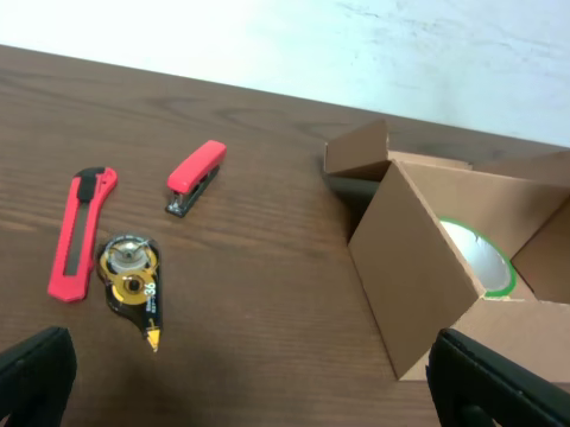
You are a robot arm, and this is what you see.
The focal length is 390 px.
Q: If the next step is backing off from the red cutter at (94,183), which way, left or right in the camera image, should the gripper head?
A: right
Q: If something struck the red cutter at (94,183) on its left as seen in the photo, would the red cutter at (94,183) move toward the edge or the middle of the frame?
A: the middle
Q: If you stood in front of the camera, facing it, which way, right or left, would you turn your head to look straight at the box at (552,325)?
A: left
